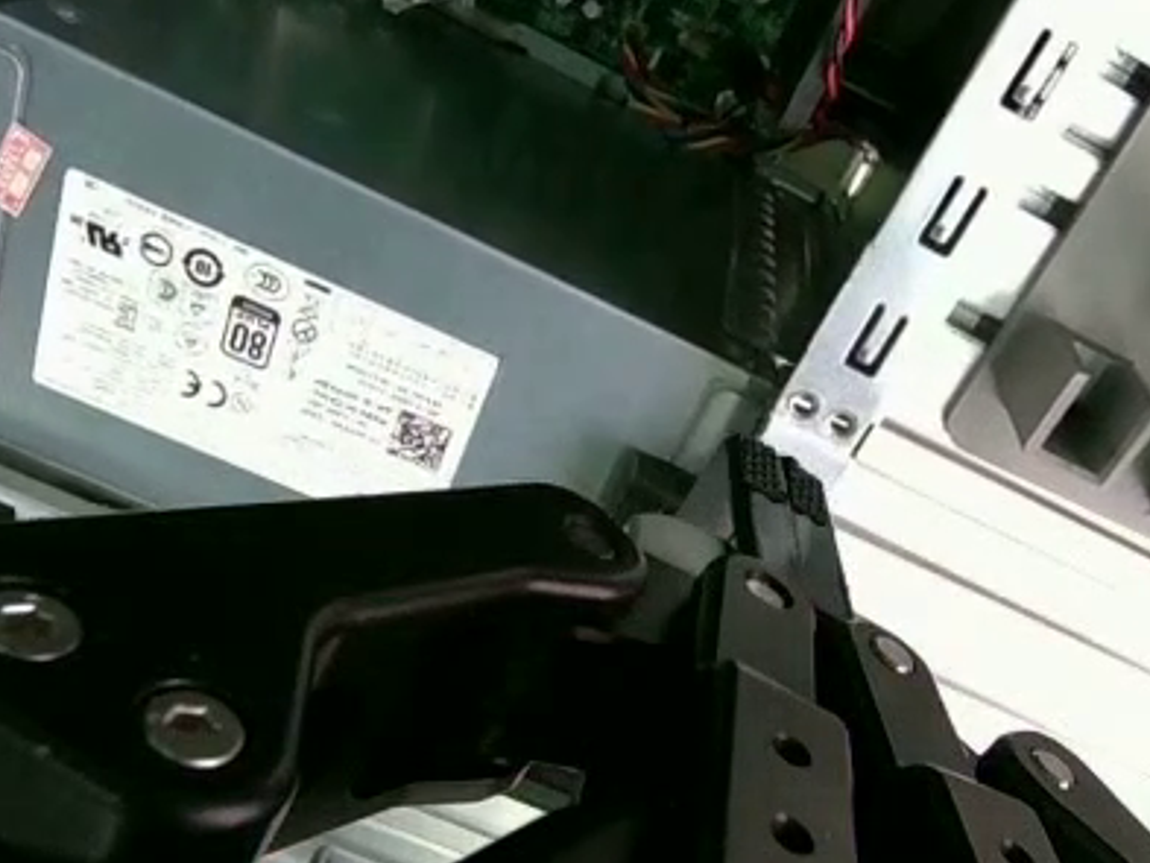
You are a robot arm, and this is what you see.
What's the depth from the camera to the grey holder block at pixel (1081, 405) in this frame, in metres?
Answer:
0.35 m
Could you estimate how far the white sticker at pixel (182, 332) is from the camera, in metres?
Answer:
0.21 m
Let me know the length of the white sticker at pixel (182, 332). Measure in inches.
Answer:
3 in
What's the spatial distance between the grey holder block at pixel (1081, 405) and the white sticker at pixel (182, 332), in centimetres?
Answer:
26 cm
